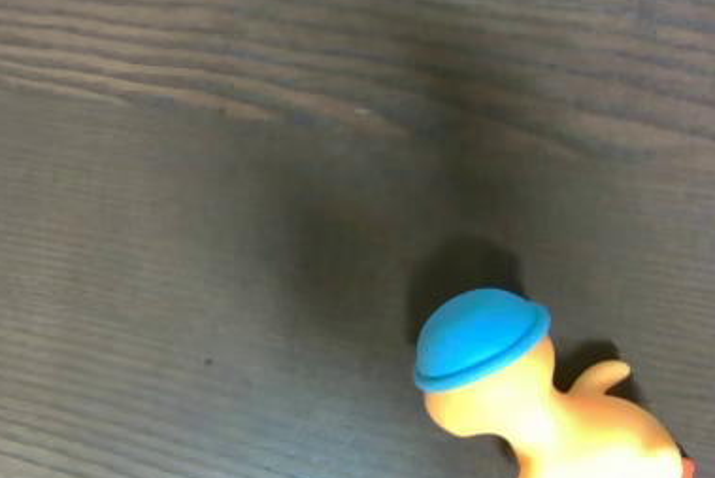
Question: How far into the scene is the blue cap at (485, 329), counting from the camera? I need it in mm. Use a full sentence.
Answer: The blue cap at (485, 329) is at a depth of 213 mm.

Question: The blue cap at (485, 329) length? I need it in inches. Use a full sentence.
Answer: Along its longest axis, the blue cap at (485, 329) measures 1.9 in.

